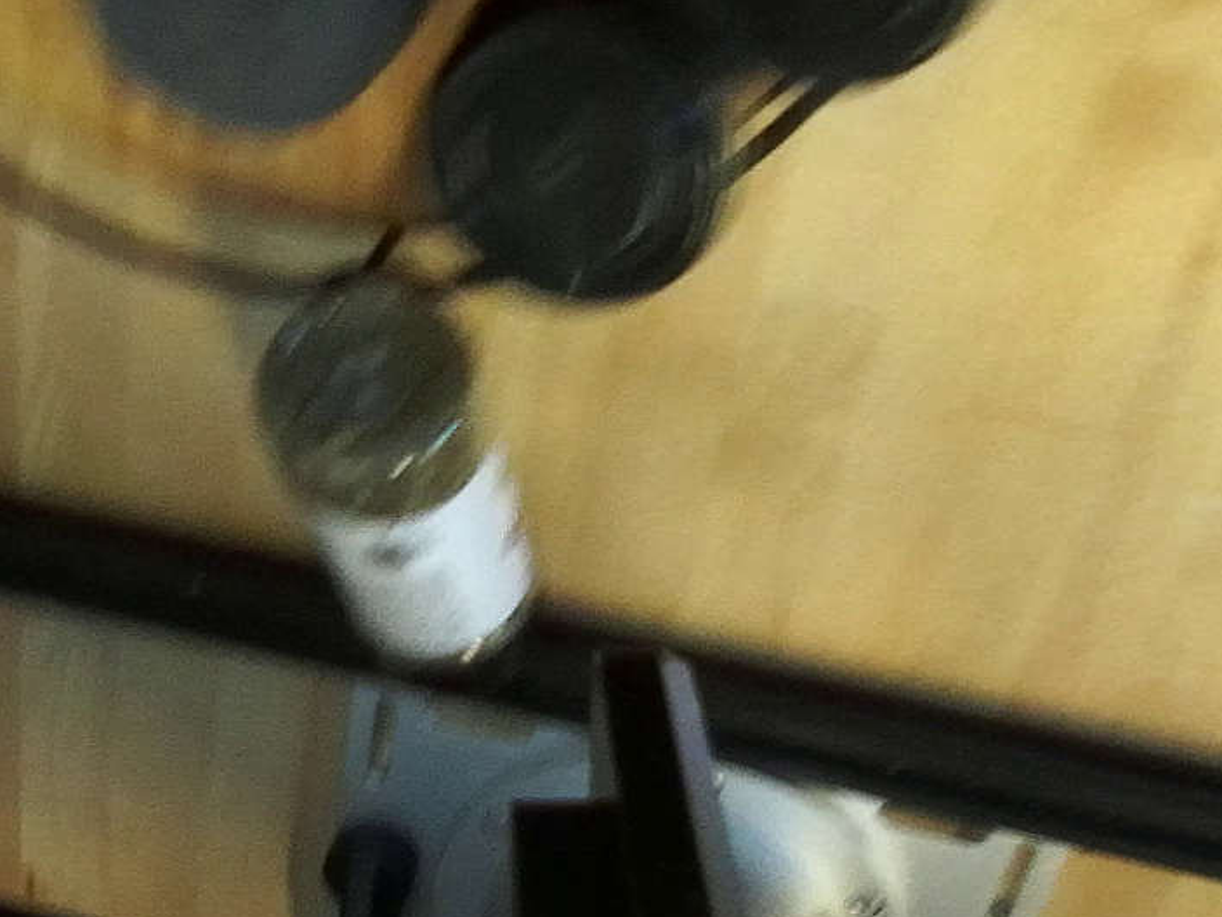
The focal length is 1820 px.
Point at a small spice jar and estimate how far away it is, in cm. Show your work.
Location: (438, 567)
Endpoints: (301, 508), (488, 444)
Span in pixels = √((488 - 301)² + (508 - 444)²) = 198 px
True span ≈ 3.9 cm
Distance from the camera = focal length · true span / span in pixels = 1820 · 3.9 / 198 = 35.8 cm
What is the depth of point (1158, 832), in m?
0.44
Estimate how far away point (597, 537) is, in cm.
44.1
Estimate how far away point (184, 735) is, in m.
0.51
